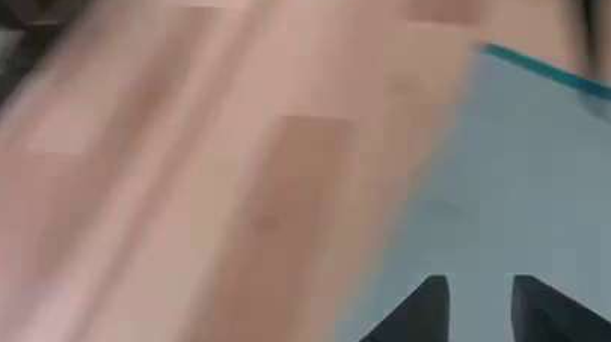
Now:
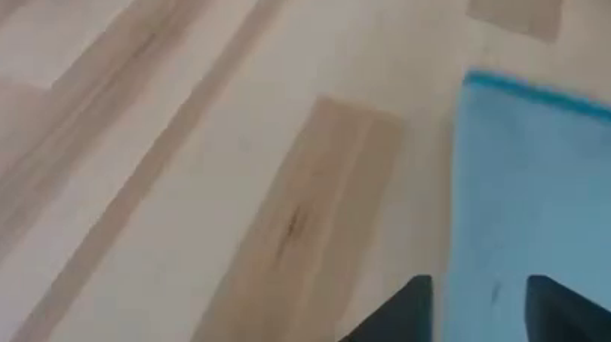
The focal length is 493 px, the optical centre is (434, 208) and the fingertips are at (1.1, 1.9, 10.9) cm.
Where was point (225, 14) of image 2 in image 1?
[203, 67]
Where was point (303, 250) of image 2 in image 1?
[268, 244]
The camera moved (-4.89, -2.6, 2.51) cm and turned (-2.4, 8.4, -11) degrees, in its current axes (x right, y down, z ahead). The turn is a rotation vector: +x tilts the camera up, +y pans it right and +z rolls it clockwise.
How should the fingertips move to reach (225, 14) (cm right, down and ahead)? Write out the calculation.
In image 1: (203, 67)
Lens distortion: small
Without the rotation = (203, 67) rotated by (2.4, -8.4, 11) degrees = (141, -21)
Parallax in x = 141 - 225 = -84 px
Pixels from centre = 141 - 434 = -293 px
Depth = (focal length * move right - pixels from centre * move ahead) / parallax = (493 * (-4.89) - (-293) * 2.51) / (-84) = (-2410.77 - (-735.43)) / (-84) = -1675.34 / (-84) = 19.9 cm
Right of the camera: about -8.6 cm
Down from the camera: about -8.0 cm
Offset = (right, down, depth) - fingertips = (-8.6, -8.0, 19.9) - (1.1, 1.9, 10.9) = (-9.7, -9.9, 9.0) cm
Would the fingertips close on that exact spot? no
